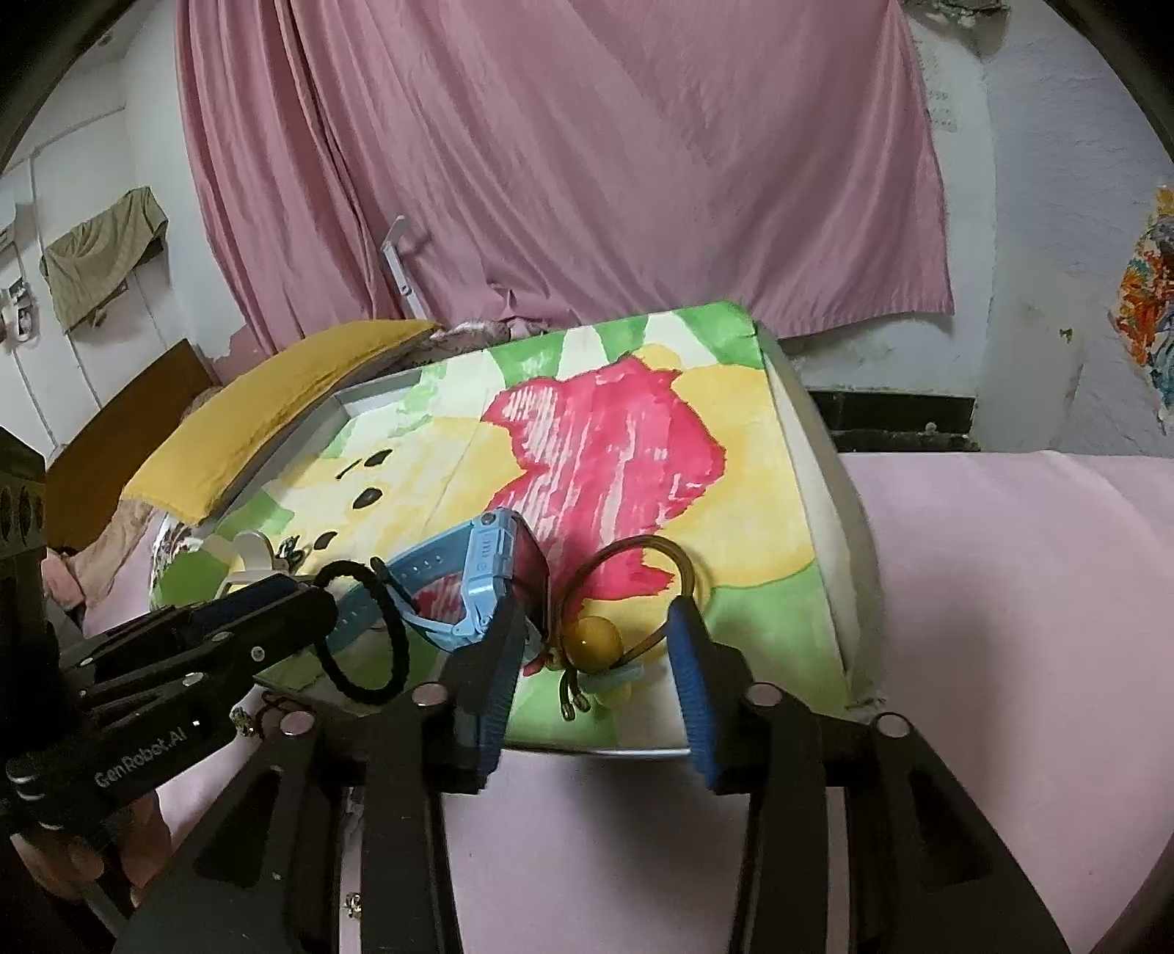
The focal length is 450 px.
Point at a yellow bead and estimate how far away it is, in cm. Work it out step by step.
Pixel: (593, 643)
Endpoints: (569, 660), (616, 628)
Apparent size = sqrt((616 - 569)**2 + (660 - 628)**2) = 57 px
True size ~ 1.7 cm
Distance = focal length * true size / apparent size = 450 * 1.7 / 57 = 13.4 cm
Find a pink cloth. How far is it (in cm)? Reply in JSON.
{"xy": [596, 160], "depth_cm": 88.8}
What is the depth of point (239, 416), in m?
0.51
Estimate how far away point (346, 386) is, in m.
0.65
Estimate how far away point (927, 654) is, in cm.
11.5
